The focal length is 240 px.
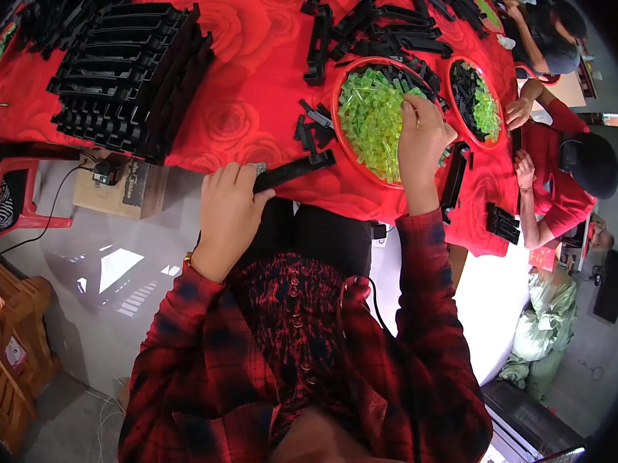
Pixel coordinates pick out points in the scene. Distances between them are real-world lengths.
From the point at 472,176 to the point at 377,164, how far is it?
322 millimetres

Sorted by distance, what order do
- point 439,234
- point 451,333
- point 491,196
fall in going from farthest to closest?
point 491,196 > point 439,234 > point 451,333

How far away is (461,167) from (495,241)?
1.017 ft

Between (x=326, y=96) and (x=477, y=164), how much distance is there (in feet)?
1.380

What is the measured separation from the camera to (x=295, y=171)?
352 millimetres

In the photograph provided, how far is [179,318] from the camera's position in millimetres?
267

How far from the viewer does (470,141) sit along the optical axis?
17.99 inches

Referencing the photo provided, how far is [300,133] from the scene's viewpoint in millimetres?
365

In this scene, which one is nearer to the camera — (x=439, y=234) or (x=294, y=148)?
(x=439, y=234)

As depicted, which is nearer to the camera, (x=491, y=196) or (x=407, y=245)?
(x=407, y=245)

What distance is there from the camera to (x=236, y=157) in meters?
0.352

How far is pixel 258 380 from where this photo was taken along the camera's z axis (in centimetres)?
18.5

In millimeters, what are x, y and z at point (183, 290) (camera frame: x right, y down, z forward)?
(-162, 77, 272)

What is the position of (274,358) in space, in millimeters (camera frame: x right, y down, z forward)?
(-35, 135, 225)

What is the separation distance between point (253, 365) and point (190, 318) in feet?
0.426

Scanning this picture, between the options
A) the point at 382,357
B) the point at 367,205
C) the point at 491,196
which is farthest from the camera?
the point at 491,196

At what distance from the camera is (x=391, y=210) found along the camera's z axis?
1.424ft

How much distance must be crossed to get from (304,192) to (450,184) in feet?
1.051

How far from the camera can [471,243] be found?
0.526m

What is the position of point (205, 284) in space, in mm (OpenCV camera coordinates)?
(-126, 65, 268)

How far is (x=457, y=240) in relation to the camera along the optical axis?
1.645 ft

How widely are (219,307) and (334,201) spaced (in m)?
0.255
